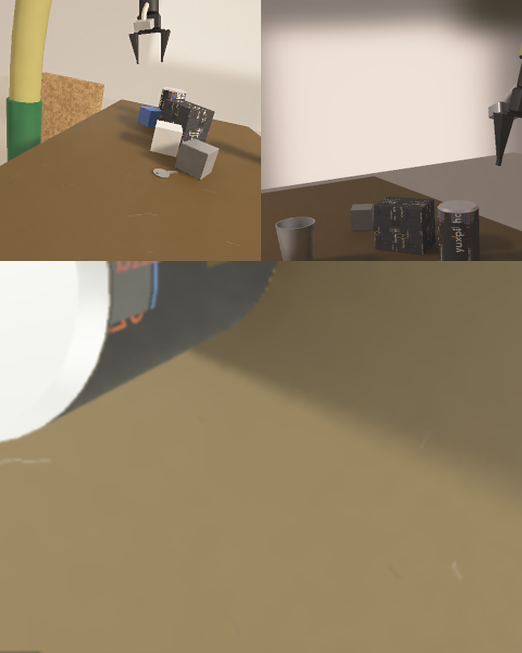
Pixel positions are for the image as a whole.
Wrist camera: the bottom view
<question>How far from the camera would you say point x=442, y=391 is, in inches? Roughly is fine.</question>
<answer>10in.</answer>
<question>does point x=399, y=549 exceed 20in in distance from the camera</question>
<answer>No.</answer>
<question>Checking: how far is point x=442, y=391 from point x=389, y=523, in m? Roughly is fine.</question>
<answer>0.05m.</answer>
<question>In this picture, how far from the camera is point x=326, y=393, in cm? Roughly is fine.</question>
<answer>28cm.</answer>
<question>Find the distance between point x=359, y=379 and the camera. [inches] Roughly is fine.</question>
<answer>11in.</answer>
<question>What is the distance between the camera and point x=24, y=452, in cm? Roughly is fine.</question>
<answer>32cm.</answer>
